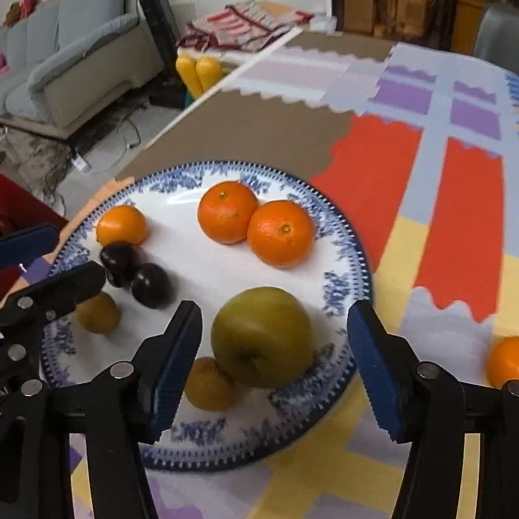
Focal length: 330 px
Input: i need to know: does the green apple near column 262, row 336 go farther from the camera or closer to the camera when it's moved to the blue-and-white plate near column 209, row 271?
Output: farther
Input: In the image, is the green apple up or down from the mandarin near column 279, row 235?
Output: down
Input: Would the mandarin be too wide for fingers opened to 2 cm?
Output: Yes.
